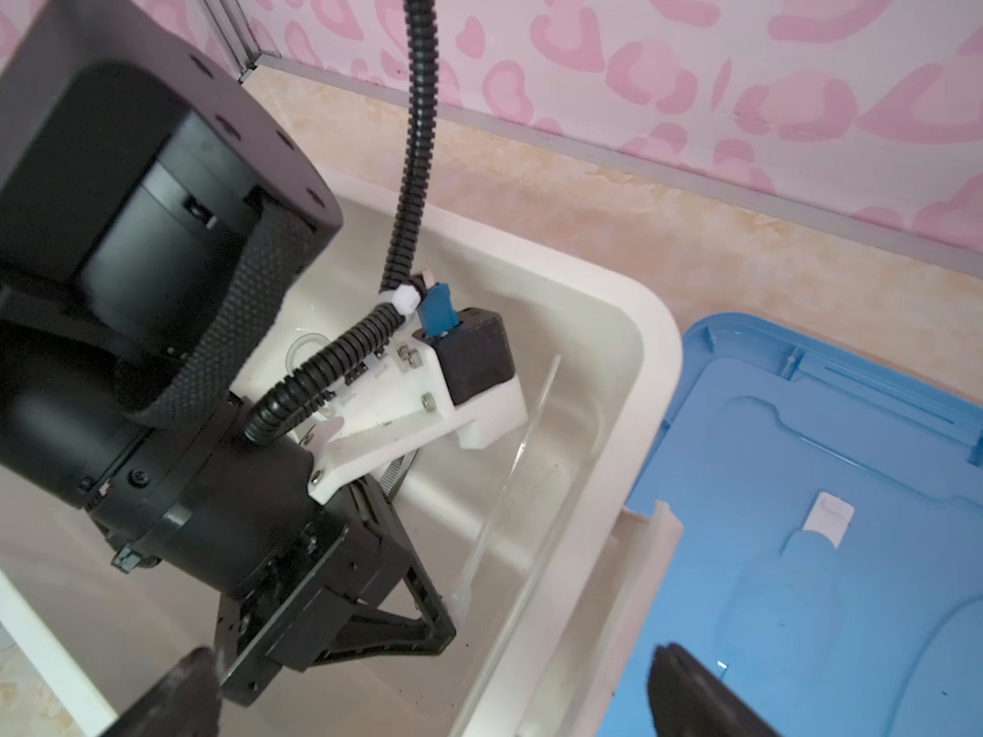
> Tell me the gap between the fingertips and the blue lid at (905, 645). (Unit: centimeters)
31.2
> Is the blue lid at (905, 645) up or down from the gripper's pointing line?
down
